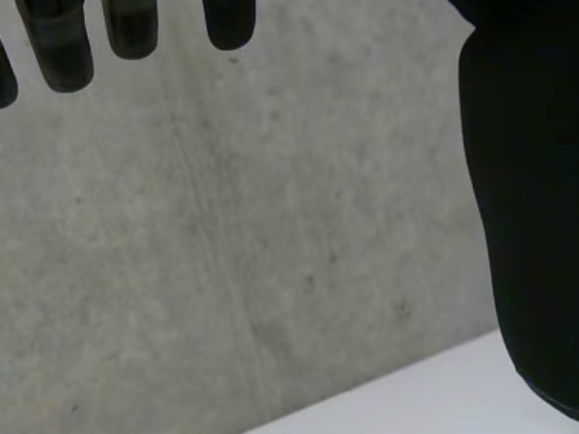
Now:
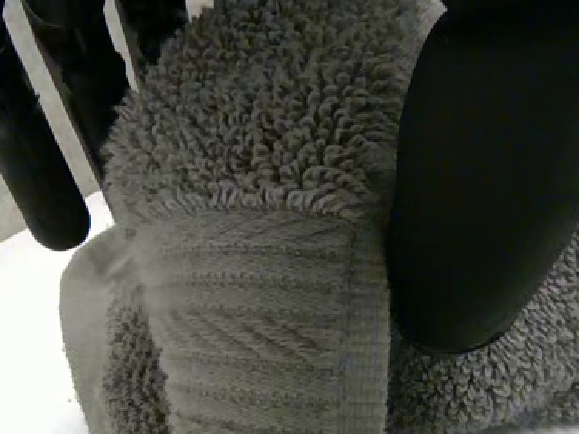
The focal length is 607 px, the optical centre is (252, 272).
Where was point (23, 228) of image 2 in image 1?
out of view
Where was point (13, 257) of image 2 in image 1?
out of view
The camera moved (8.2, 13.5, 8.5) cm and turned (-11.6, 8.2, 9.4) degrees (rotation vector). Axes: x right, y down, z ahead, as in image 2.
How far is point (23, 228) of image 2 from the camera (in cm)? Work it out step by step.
In image 1: out of view, so can't triangulate
Depth by eye: about 63.4 cm
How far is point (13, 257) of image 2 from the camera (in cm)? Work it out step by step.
In image 1: out of view, so can't triangulate
Depth by eye: about 56.6 cm
